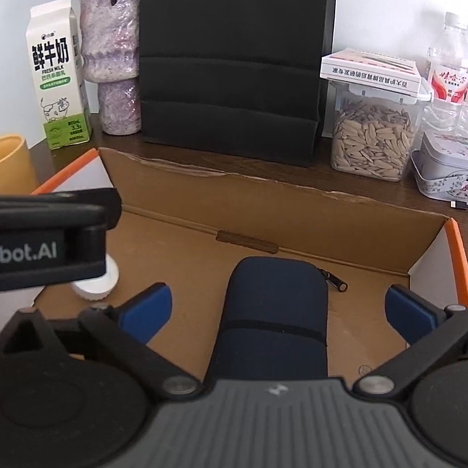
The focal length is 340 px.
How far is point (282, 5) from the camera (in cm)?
32.5
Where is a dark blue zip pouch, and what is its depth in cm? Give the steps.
Pixel: (274, 315)
Edge pixels: (221, 316), (327, 321)
Apparent size = sqrt((327 - 221)^2 + (321 - 316)^2) = 106 px
True size ≈ 7.0 cm
Depth = focal length * true size / apparent size = 340 * 7.0 / 106 = 22.5 cm
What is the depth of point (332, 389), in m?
0.055
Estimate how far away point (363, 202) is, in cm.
24.9
